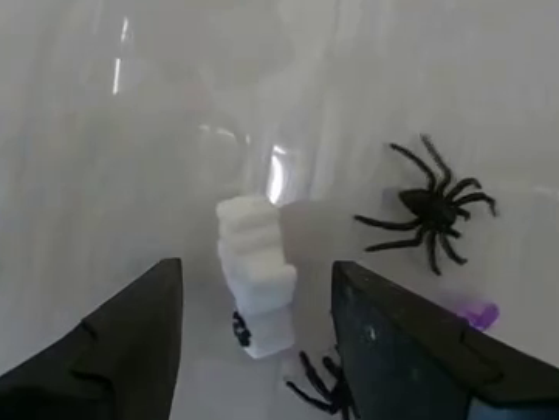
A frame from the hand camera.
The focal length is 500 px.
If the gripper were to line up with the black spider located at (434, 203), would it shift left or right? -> right
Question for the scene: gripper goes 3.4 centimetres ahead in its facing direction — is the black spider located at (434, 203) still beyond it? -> No.
